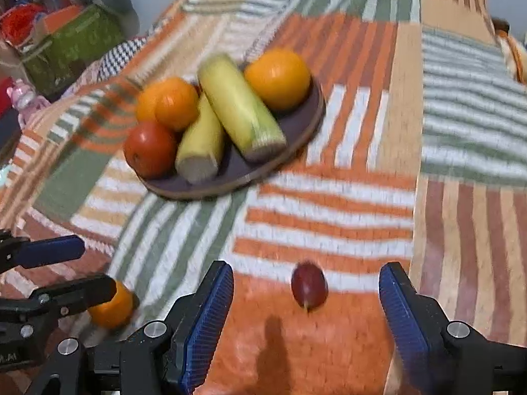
Input: What would you say the width of the small dark red fruit at pixel (309, 284) is in inches?
Output: 0.8
Input: farther from camera: the plate at pixel (303, 127) or the small dark red fruit at pixel (309, 284)?
Output: plate
